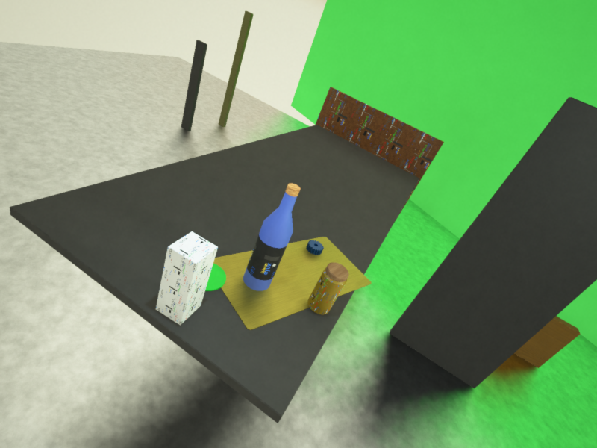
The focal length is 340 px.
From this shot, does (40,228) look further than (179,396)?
No

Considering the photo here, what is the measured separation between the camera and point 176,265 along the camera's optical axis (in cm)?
65.7

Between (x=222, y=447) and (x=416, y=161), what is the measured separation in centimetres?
189.7

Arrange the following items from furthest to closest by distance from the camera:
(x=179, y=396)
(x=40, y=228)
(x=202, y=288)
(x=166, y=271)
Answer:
(x=179, y=396)
(x=40, y=228)
(x=202, y=288)
(x=166, y=271)

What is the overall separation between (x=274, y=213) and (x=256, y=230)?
328 mm

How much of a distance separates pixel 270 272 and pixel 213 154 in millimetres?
785

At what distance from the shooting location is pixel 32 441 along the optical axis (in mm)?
1160

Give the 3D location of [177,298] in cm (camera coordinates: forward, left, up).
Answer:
(69.5, 24.9, -15.2)

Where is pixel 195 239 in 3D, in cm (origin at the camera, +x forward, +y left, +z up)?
(69.0, 20.9, -3.1)

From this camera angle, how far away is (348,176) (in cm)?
180.9

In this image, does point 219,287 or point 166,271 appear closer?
point 166,271

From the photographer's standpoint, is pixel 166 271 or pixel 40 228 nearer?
pixel 166 271

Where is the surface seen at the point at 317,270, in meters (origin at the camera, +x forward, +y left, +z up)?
(1.048, -0.059, -0.145)

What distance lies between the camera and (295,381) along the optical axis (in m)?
0.717

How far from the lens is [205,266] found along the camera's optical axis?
27.09 inches

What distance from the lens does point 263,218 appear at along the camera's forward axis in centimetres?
118.4

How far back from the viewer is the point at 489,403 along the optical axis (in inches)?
80.05

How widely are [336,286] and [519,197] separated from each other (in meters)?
1.273

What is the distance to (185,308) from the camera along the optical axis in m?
0.704

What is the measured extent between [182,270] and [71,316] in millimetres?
1269

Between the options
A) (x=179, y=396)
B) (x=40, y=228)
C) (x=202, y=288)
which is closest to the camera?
(x=202, y=288)

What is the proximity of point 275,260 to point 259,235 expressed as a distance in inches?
2.91

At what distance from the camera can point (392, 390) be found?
186.3 centimetres
